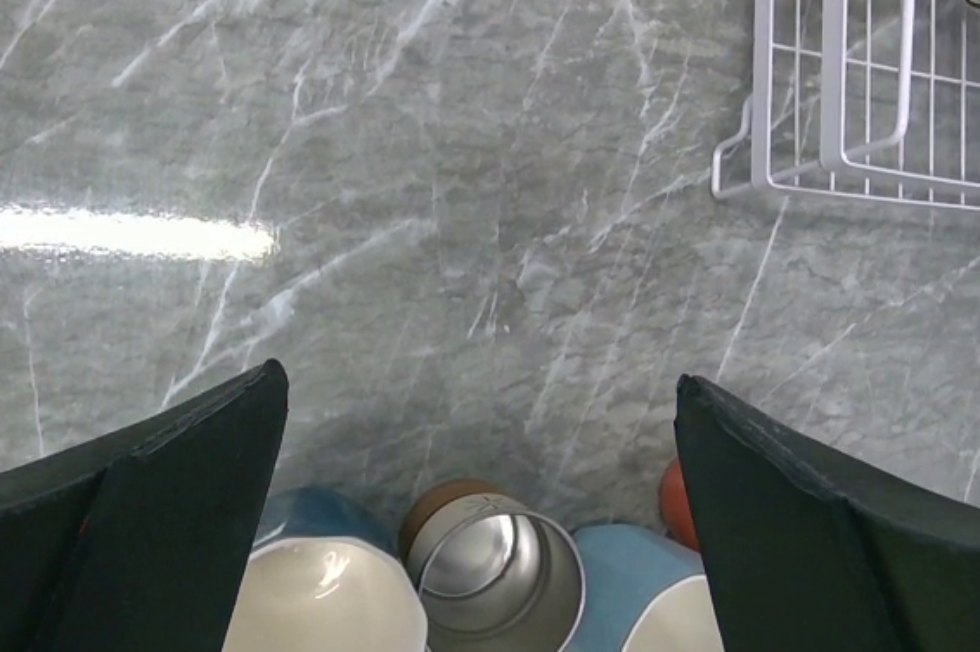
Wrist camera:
Operator: Give the straight-line distance between the grey metal cup and the tool tip. Give it in inches. Digits only.
Robot: 10
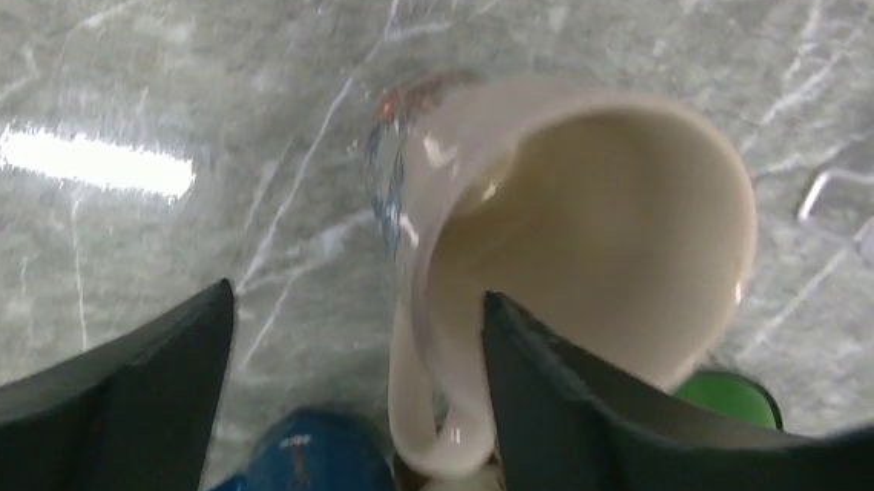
Operator: Give the straight-line distance between the mug located at 600,206 and the tool tip. Give it in inches. Digits only.
Robot: 4
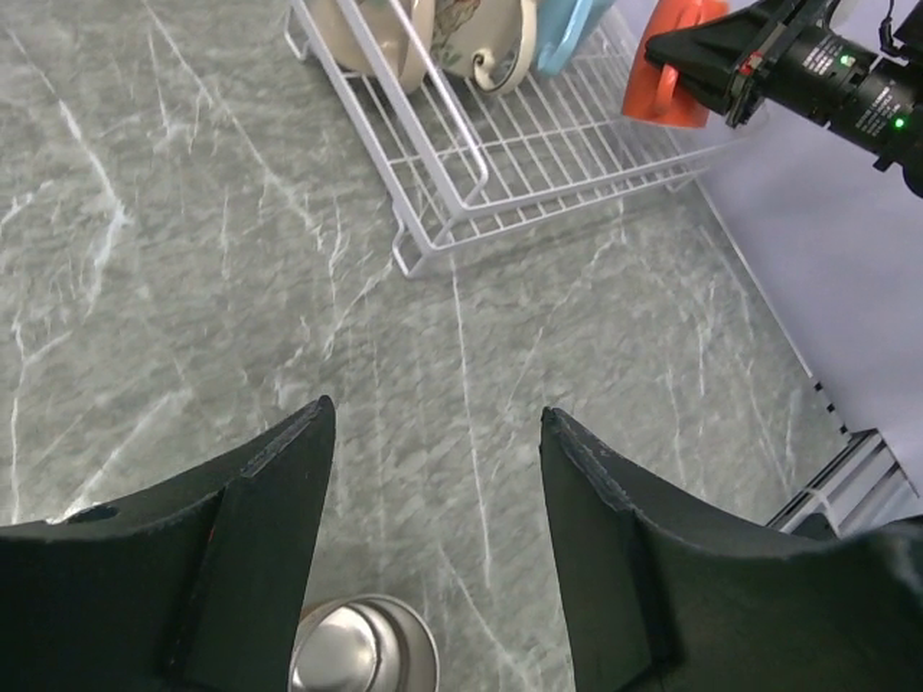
Operator: Give the straight-line distance between the cat-patterned cup located at 476,32 and the tool tip. Give it in inches. Digits only.
Robot: 17
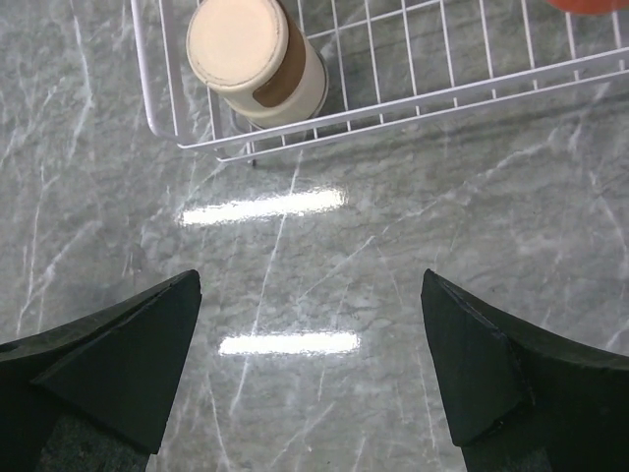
Operator: Give the straight-line distance between the white dish rack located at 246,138 and the tool tip. Give it in inches. Digits only.
Robot: 6
